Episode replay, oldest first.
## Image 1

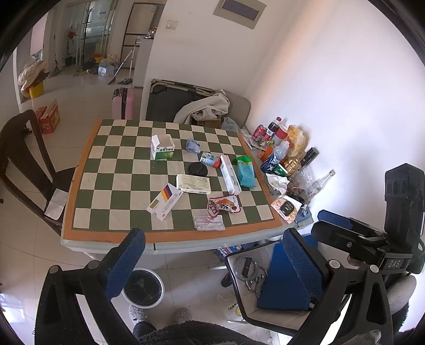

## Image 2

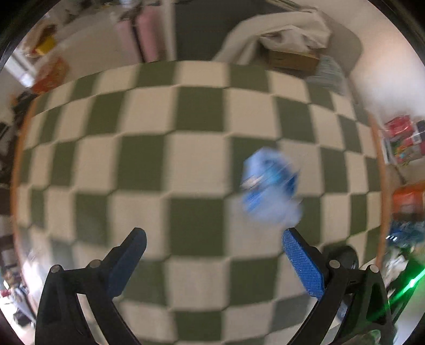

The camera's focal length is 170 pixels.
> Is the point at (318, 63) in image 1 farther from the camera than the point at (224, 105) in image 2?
yes
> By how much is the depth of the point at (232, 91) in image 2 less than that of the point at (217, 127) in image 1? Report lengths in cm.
121.8 cm
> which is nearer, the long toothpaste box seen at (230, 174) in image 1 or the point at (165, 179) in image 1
the point at (165, 179) in image 1
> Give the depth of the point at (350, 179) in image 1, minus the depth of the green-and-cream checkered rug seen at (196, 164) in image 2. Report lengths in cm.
43.0 cm
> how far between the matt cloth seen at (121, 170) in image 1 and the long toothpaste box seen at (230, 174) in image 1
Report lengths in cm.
48.5 cm
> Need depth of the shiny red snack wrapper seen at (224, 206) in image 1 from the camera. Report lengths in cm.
67.6 cm
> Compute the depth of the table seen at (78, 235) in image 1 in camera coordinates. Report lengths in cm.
37.4 cm
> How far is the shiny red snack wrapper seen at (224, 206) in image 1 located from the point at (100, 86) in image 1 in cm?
316.2 cm
